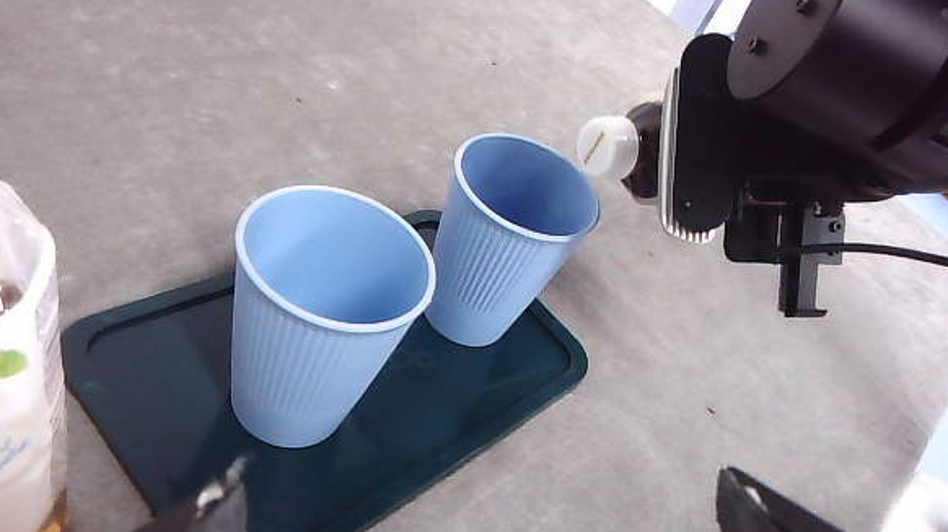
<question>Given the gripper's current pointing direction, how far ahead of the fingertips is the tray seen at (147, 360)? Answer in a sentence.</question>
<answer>Only counting the approach direction, the tray is forward of the fingertip plane by 0.232 m.</answer>
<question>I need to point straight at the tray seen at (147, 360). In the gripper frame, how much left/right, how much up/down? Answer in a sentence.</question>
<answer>The in-plane displacement from the gripper axis to the tray seen at (147, 360) amounts to 0.167 m to the left and 0.078 m down.</answer>
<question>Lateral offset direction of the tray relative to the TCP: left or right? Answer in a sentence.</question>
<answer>With respect to the fingers, the tray is located on the left.</answer>
